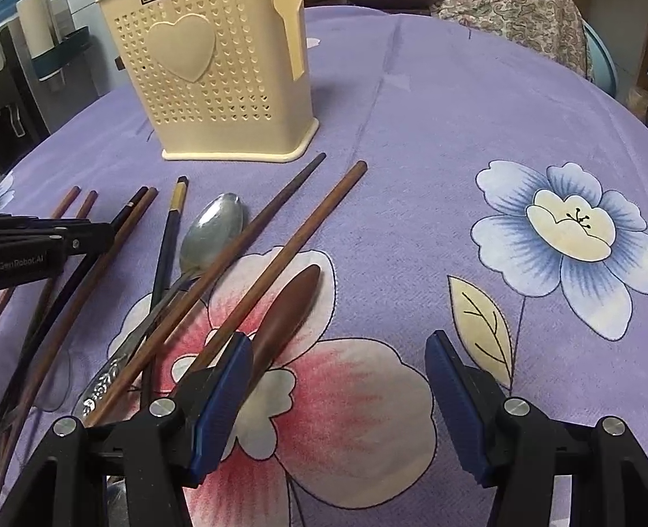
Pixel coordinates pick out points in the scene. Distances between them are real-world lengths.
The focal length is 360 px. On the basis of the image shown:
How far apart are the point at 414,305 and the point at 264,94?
15.9cm

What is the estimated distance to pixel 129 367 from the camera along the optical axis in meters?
0.146

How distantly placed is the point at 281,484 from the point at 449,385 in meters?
0.080

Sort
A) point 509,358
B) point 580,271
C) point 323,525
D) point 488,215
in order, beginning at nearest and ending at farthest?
point 323,525
point 509,358
point 580,271
point 488,215

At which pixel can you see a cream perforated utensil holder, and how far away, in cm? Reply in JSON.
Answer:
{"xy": [222, 76], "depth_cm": 20.4}

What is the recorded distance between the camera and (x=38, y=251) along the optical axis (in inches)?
4.78

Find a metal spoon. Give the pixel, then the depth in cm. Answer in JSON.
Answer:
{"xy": [218, 226], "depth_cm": 19.5}

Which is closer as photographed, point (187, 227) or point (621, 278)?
point (621, 278)

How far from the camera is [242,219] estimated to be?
0.203 m

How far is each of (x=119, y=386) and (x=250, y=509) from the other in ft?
0.268

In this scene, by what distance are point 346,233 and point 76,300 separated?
176 mm

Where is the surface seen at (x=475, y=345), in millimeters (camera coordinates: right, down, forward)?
(68, 38, 147)

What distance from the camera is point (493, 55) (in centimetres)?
35.1

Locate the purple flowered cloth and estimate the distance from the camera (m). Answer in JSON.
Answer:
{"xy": [454, 105], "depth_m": 0.279}

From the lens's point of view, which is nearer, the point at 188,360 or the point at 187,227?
the point at 188,360

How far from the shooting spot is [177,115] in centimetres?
24.1

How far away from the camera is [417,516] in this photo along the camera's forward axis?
106 millimetres

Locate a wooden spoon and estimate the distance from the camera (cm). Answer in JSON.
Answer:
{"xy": [290, 301], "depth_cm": 16.3}

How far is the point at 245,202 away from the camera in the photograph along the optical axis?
0.747ft

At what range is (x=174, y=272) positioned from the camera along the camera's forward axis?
0.196 metres

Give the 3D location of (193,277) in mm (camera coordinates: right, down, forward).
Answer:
(-73, 8, 189)
